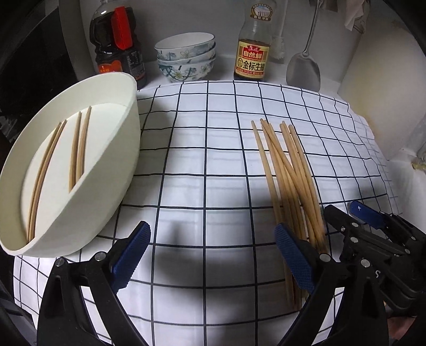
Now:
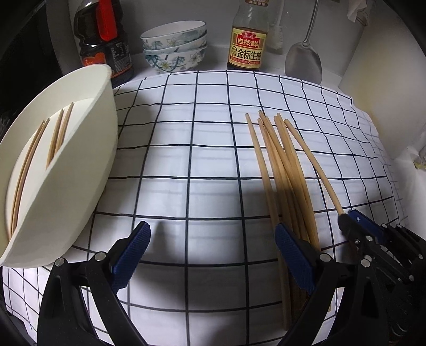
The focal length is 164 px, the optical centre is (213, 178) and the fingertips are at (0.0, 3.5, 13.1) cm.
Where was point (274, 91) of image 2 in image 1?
[276, 100]
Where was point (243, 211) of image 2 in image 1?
[250, 202]
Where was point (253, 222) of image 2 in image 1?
[259, 211]
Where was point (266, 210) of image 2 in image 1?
[270, 202]
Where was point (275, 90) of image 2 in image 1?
[277, 99]
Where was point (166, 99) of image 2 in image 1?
[181, 107]
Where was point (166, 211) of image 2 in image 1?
[187, 202]
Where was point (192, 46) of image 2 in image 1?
[203, 58]
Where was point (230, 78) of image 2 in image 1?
[237, 88]
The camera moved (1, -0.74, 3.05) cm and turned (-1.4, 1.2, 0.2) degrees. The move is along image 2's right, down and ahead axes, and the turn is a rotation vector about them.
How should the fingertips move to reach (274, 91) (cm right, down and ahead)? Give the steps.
In image 1: (276, 100)
Lens distortion: too large to triangulate
Depth: about 22.5 cm
Right of the camera: about 10.0 cm
Down from the camera: about -14.0 cm
Offset = (right, down, depth) - fingertips = (10.0, -14.0, 22.5) - (0.0, 3.5, 13.1) = (10.0, -17.5, 9.4) cm
Is that point where the fingertips would close? no
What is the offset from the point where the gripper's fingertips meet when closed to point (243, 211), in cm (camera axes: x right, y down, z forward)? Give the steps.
In image 1: (250, 202)
Lens distortion: small
With the camera's turn undone = (250, 202) rotated by (1.4, -1.2, -0.2) degrees = (246, 198)
Disparity in y = 198 - 211 = -13 px
Pixels from centre = 198 - 178 = 20 px
Depth = (focal length * move down - pixels from centre * move ahead) / disparity = (164 * (-0.74) - 20 * 3.05) / (-13) = (-121.36 - 61) / (-13) = -182.36 / (-13) = 14.0 cm
Right of the camera: about 2.7 cm
Down from the camera: about 2.9 cm
Offset = (right, down, depth) - fingertips = (2.7, 2.9, 14.0) - (0.0, 3.5, 13.1) = (2.7, -0.6, 0.9) cm
Is that point where the fingertips would close? maybe
